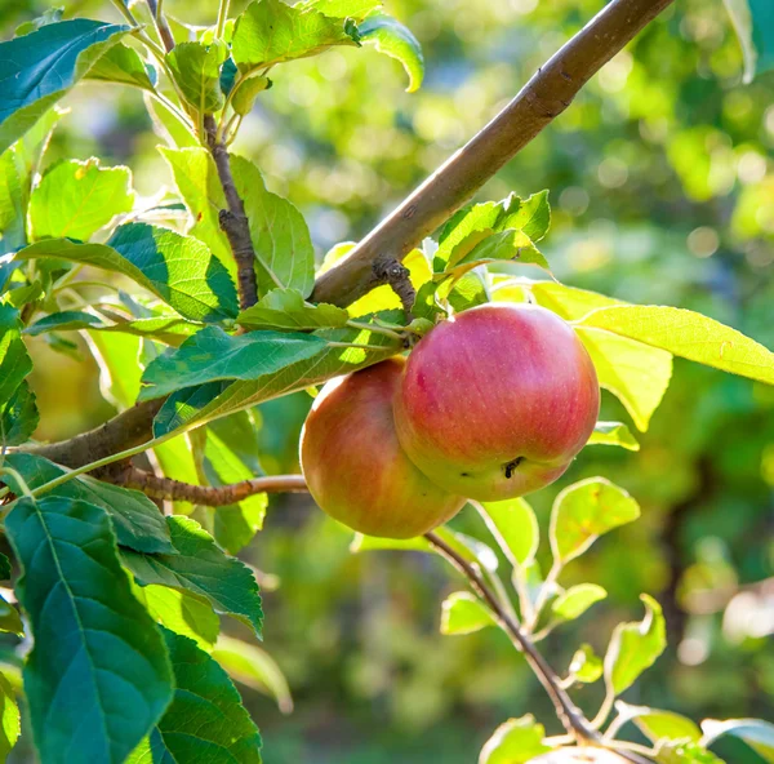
The estimate for the length of the apple pair is 10.9 centimeters.
In reality, the brown branch located at <203, 492> is 0.7 centimeters wide.
Based on the photo, the length of the green leaf located at <85, 635> is estimated at 7.7 centimeters.
